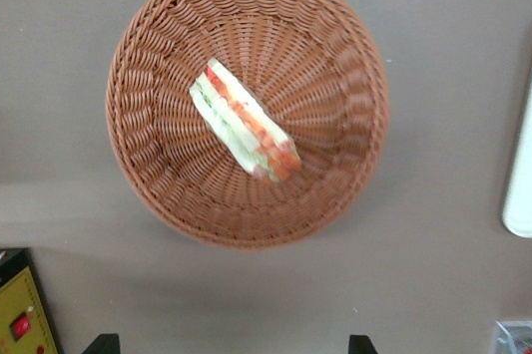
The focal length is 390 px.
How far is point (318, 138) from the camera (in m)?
0.454
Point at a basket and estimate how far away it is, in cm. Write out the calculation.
Pixel: (144, 172)
Opposite edges: (106, 111), (387, 111)
Size in the image = 387 - 106 = 281 px
Physical size ~ 29.4 cm
Depth = focal length * physical size / size in the image = 390 * 29.4 / 281 = 40.8 cm
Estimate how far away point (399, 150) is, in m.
0.464
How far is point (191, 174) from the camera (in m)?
0.471
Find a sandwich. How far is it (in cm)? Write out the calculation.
Pixel: (244, 122)
Opposite edges: (222, 142), (262, 107)
Size in the image = sqrt((262 - 222)**2 + (142 - 107)**2) = 53 px
Physical size ~ 5.2 cm
Depth = focal length * physical size / size in the image = 390 * 5.2 / 53 = 38.3 cm
